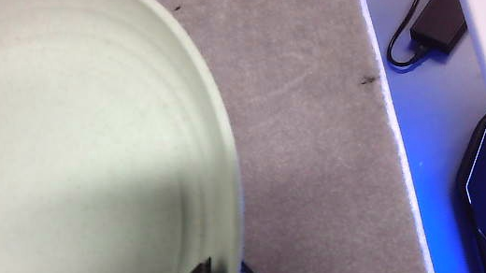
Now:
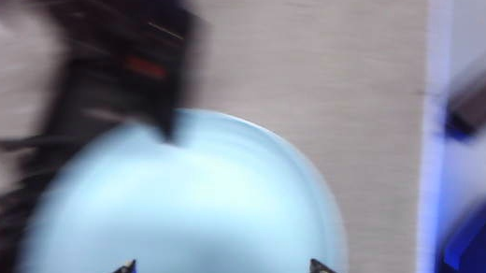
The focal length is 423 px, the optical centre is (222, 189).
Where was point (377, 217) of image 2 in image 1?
[349, 263]
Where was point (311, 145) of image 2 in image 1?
[245, 187]
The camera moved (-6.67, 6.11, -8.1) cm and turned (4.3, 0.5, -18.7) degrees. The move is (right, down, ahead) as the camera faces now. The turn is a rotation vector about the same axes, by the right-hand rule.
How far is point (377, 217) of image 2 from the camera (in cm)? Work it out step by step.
Match in image 1: (349, 263)
Lens distortion: small
Without the rotation = (349, 263) rotated by (-4.3, -0.5, 18.7) degrees = (311, 333)
Disparity in y = 333 - 217 = 116 px
Pixels from centre = 333 - 189 = 144 px
Depth = (focal length * move down - pixels from centre * move ahead) / disparity = (423 * 6.11 - 144 * (-8.1)) / 116 = (2584.53 - (-1166.4)) / 116 = 3750.93 / 116 = 32.3 cm
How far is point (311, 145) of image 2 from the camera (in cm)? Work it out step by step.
Match in image 1: (245, 187)
Lens distortion: small
Without the rotation = (245, 187) rotated by (-4.3, -0.5, 18.7) degrees = (236, 225)
Disparity in y = 225 - 145 = 80 px
Pixels from centre = 225 - 189 = 36 px
Depth = (focal length * move down - pixels from centre * move ahead) / disparity = (423 * 6.11 - 36 * (-8.1)) / 80 = (2584.53 - (-291.6)) / 80 = 2876.13 / 80 = 36.0 cm
